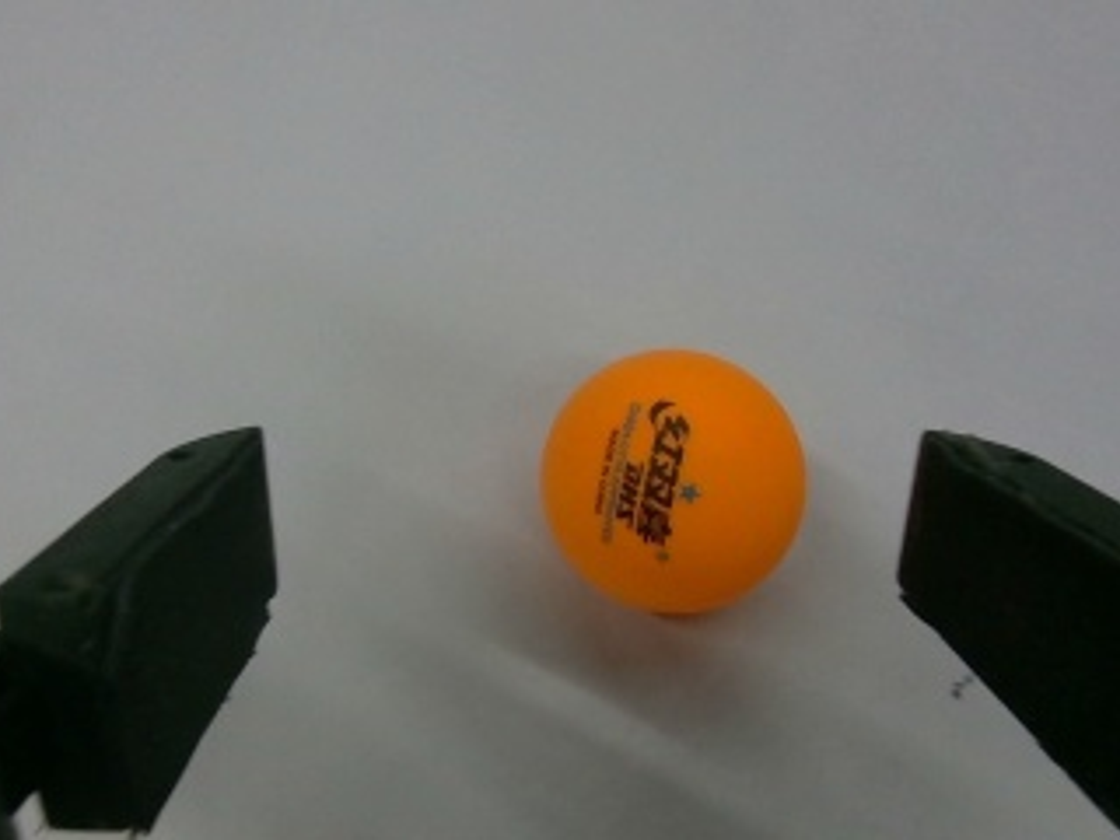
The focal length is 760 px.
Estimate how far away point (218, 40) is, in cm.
19.4
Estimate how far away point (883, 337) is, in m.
0.162
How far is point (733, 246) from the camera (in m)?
0.171
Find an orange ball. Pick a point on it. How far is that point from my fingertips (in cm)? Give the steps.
Where the fingertips would meet: at (583, 463), depth ≈ 11.2 cm
Orange ball: at (670, 463), depth ≈ 10.0 cm
Ahead = object depth − fingertip depth = 10.0 − 11.2 = -1.2 cm
Right of the fingertips ≈ 1.0 cm
Down from the fingertips ≈ -0.1 cm
Total distance = √(ahead² + right² + down²) = √((-1.2)² + 1.0² + (-0.1)²) = 1.6 cm
